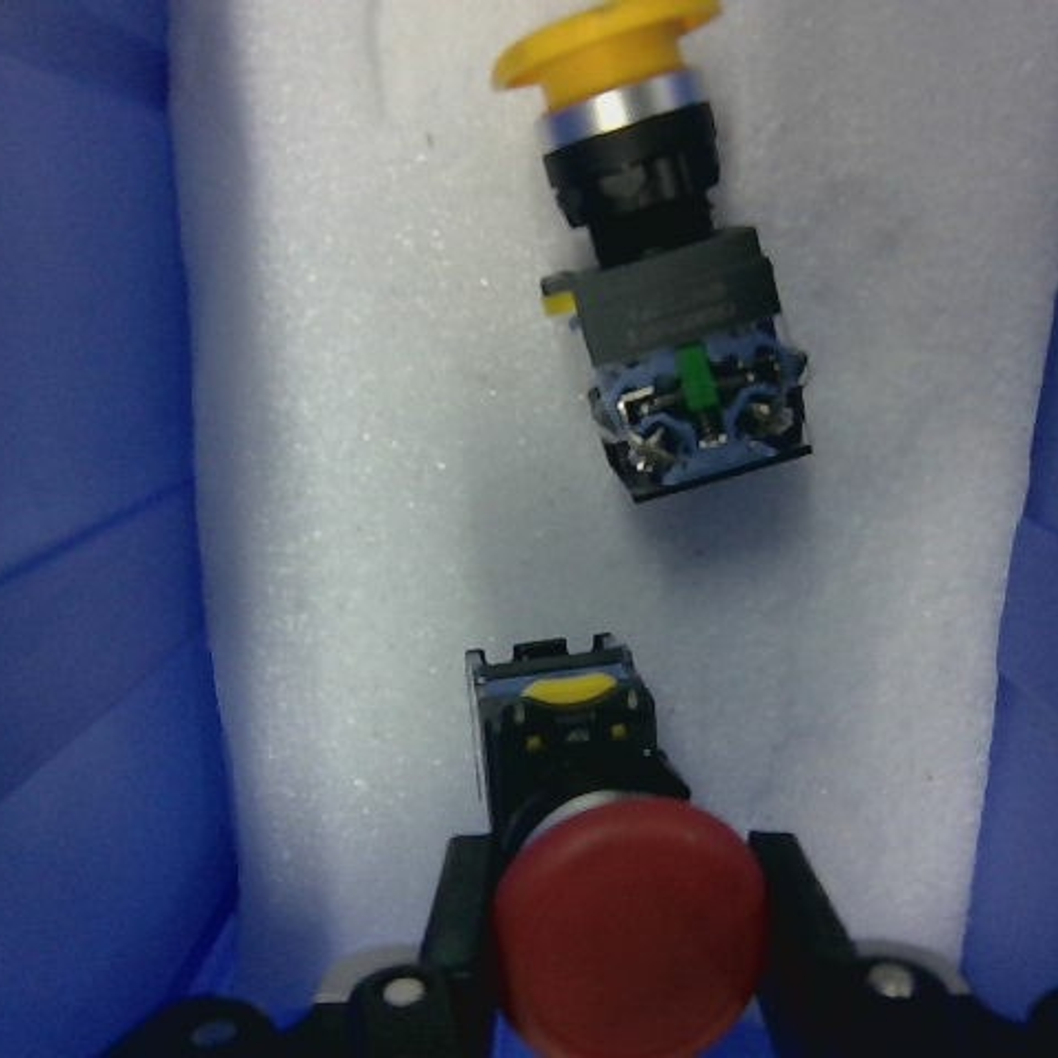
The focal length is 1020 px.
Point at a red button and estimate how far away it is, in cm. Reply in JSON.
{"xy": [633, 909], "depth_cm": 12.9}
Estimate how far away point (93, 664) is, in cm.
17.6
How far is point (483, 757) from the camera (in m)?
0.168
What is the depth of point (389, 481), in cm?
20.9
